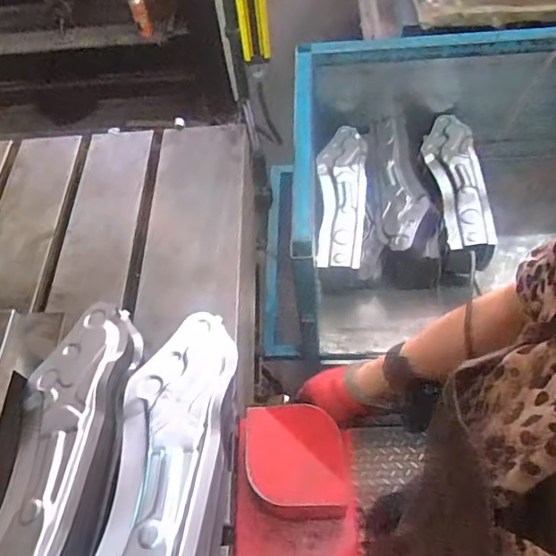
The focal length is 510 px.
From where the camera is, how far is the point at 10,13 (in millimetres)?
2302

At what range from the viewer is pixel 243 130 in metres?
1.021

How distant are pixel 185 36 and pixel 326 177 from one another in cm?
141.2

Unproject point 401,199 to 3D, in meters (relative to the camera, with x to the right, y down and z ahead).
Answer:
(0.300, -0.189, 1.239)

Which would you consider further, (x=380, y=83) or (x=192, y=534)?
(x=380, y=83)

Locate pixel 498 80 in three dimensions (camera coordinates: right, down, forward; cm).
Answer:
(54.9, -49.1, 127.6)

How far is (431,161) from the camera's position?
4.268ft

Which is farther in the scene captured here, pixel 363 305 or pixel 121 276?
pixel 363 305

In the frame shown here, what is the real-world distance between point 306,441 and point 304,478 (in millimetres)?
43

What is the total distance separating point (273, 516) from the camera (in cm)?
65.3

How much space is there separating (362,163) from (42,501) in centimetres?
105.0

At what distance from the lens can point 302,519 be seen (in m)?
0.652

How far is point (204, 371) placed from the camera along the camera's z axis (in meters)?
0.630

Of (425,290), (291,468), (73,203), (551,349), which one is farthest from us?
(425,290)

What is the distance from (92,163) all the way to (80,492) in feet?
2.079

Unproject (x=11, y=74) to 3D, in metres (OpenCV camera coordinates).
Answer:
(-1.256, -0.957, 2.409)

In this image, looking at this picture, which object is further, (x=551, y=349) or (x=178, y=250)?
(x=178, y=250)

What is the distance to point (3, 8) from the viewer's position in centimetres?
227.3

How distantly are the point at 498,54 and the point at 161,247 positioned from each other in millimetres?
924

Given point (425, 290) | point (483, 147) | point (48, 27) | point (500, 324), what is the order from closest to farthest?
1. point (500, 324)
2. point (425, 290)
3. point (483, 147)
4. point (48, 27)

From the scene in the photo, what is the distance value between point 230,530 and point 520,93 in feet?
4.032

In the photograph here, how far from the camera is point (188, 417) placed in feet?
1.921

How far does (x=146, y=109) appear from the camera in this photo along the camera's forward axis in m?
2.722
